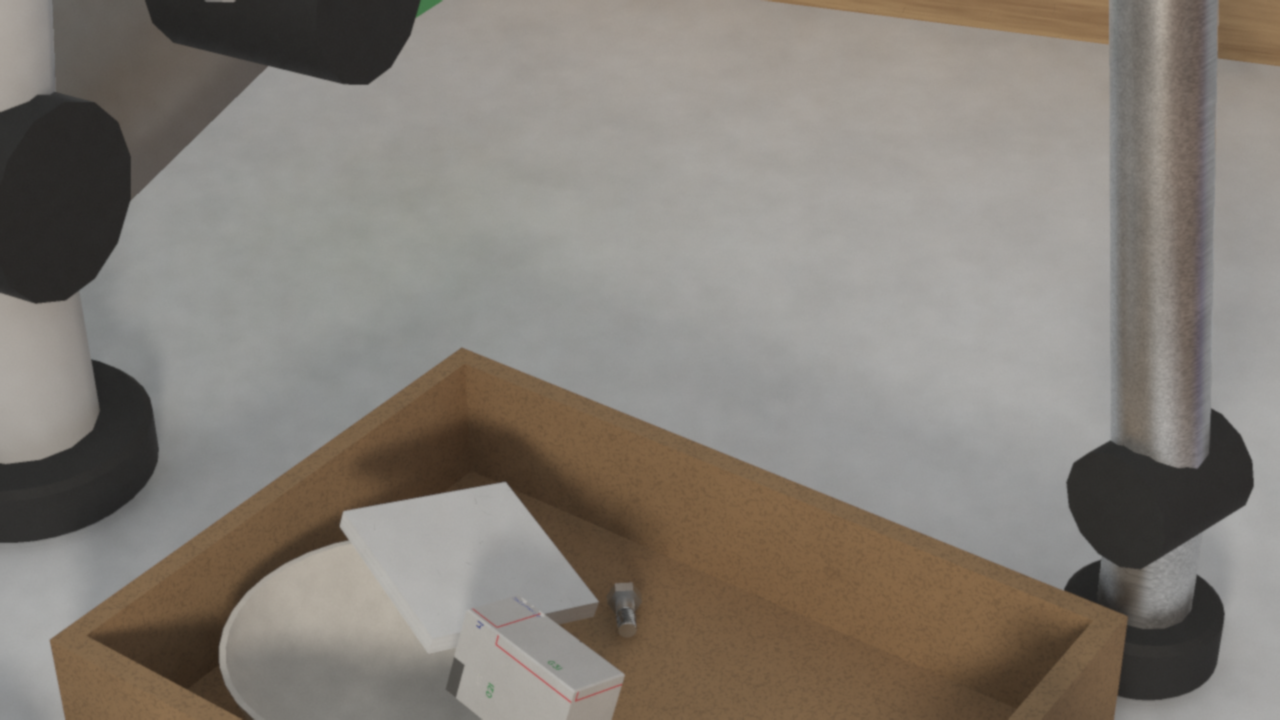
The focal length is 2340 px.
The bolt seen at <625, 607> and the box seen at <528, 667> differ in depth, and the closer of them is the box.
The tile seen at <463, 560> sits 1123 mm from the camera.
The segment joining the tile seen at <463, 560> and point <895, 560> has a length of 211 mm.
The estimated depth of point <559, 357> from the camera is 1412 mm.
From where the picture was taken, point <895, 560> is about 1145 mm away.
The depth at point <1233, 488> is 1110 mm.
